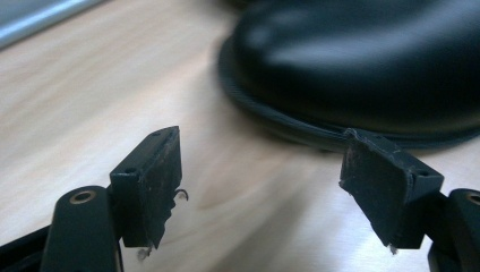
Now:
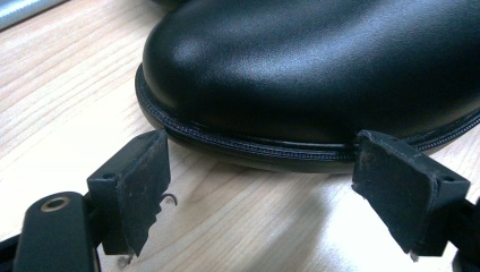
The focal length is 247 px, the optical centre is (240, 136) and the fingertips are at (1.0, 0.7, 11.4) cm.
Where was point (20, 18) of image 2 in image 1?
[88, 5]
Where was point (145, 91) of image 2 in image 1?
[225, 67]
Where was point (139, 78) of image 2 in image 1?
[223, 58]
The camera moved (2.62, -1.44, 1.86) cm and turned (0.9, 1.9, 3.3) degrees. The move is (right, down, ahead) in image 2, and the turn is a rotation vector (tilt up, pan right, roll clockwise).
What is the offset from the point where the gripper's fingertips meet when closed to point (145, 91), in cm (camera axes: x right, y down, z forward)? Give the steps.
Same point in image 1: (225, 67)
Lens distortion: small
Without the rotation = (225, 67) rotated by (-0.9, -1.9, -3.3) degrees = (213, 72)
Parallax in x = 213 - 145 = 68 px
Pixels from centre = 213 - 240 = -27 px
Depth = (focal length * move right - pixels from centre * move ahead) / parallax = (247 * 2.62 - (-27) * 1.86) / 68 = (647.14 - (-50.22)) / 68 = 697.36 / 68 = 10.3 cm
Right of the camera = (x - centre x) * depth / focal length = (145 - 240) * 10.3 / 247 = -4.0 cm
Down from the camera = (y - centre y) * depth / focal length = (91 - 136) * 10.3 / 247 = -1.9 cm
From the fingertips = (right, down, depth) - fingertips = (-4.0, -1.9, 10.3) - (1.0, 0.7, 11.4) = (-5.0, -2.6, -1.1) cm
Between the fingers? no
